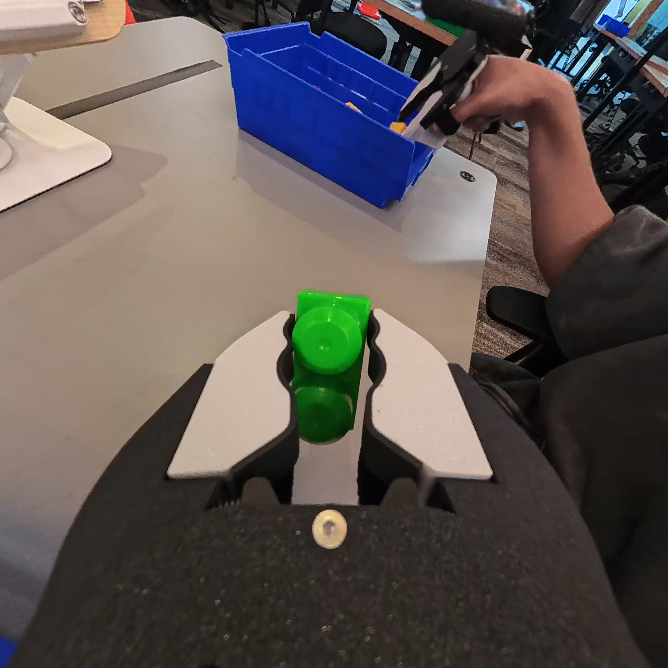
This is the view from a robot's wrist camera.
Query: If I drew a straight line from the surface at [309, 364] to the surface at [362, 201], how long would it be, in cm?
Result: I'd say 38.7 cm.
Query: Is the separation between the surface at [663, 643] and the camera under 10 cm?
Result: no
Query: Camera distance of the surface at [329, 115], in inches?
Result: Somewhere near 14.0 in.
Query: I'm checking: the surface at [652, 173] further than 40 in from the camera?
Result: yes
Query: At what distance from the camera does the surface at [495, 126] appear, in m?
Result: I'd say 0.417 m.
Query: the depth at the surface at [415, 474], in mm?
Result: 64 mm from the camera.
